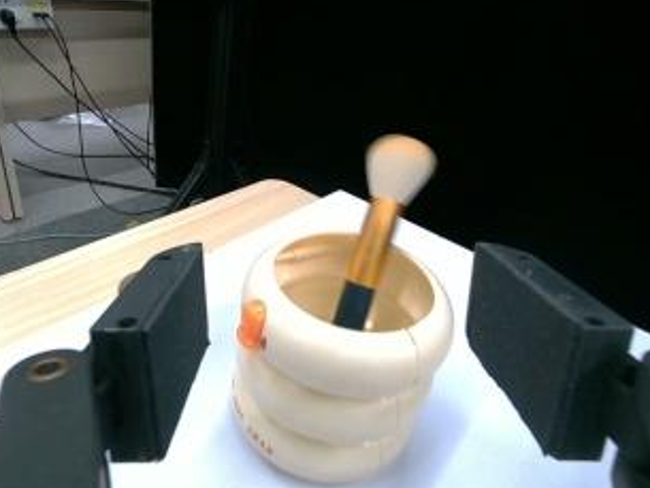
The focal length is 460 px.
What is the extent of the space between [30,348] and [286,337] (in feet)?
0.596

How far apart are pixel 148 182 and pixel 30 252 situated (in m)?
0.588

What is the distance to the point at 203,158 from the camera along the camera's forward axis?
140.9cm

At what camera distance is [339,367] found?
0.188 metres

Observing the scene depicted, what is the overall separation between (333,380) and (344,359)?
0.036ft

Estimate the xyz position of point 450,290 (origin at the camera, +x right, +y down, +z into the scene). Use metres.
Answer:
(0.109, 0.041, 0.409)

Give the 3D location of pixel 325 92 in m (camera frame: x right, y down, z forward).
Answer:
(-0.001, -0.362, 1.108)

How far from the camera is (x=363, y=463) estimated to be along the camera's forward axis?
228 mm

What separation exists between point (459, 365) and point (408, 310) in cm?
11.5

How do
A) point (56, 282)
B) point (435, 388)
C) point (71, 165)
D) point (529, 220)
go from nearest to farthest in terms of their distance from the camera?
point (435, 388) → point (56, 282) → point (529, 220) → point (71, 165)

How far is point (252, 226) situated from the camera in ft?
1.538

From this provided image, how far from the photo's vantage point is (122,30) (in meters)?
1.481

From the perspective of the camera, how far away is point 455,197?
0.971 m

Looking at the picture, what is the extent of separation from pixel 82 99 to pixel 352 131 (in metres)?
0.966

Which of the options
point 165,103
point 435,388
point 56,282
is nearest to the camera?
point 435,388

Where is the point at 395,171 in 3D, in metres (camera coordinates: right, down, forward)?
(0.035, -0.036, 0.232)

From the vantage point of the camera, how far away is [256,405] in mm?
225

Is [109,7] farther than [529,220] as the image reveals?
Yes

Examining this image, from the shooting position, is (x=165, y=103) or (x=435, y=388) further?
(x=165, y=103)

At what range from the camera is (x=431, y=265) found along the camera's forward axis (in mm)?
440

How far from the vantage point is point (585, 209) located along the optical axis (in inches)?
32.36

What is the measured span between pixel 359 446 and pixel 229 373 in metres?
0.100

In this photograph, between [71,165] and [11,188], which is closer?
[11,188]
